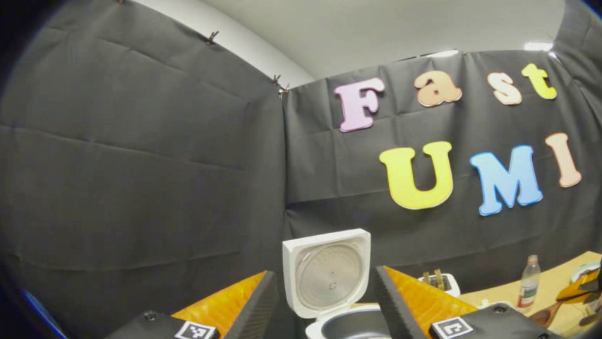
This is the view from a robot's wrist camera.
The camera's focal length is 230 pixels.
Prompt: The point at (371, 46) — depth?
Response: 241.6 cm

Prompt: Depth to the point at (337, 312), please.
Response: 52.8 cm

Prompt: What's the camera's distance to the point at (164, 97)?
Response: 72.1 cm

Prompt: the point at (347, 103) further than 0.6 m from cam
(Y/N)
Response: Y

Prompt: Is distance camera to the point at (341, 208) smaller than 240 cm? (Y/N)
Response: Y

